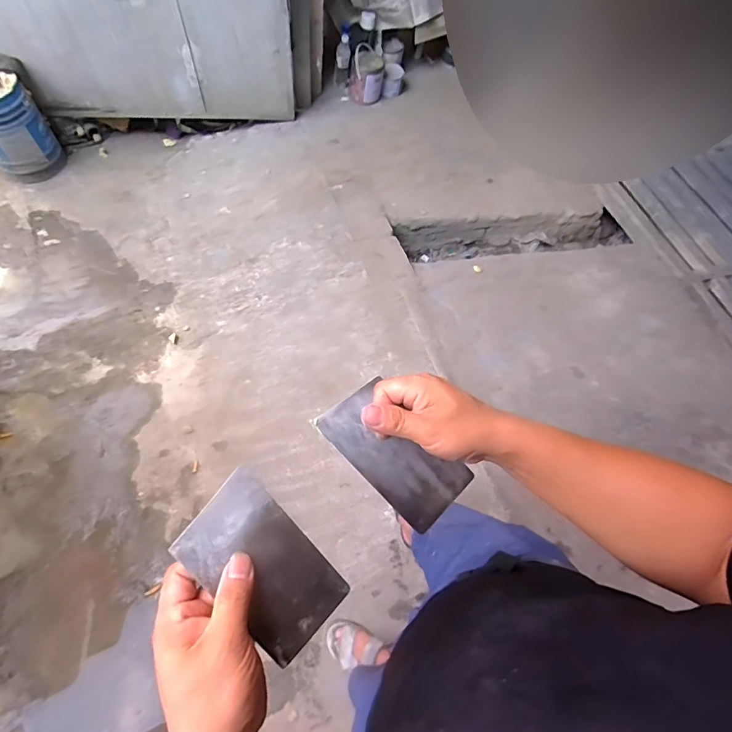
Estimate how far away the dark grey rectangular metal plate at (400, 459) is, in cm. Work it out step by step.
Edges: (340, 402), (446, 510)
Real size: about 13.6 cm
Size in the image = sqrt((446 - 340)^2 + (510 - 402)^2) = 151 px
Focal length: about 420 px
Distance from the camera = focal length * real size / size in the image = 420 * 13.6 / 151 = 37.8 cm
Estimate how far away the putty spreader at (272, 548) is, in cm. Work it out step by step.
Edges: (203, 507), (321, 626)
Real size: about 12.8 cm
Size in the image = sqrt((321 - 203)^2 + (626 - 507)^2) = 168 px
Distance from the camera = focal length * real size / size in the image = 420 * 12.8 / 168 = 32.0 cm
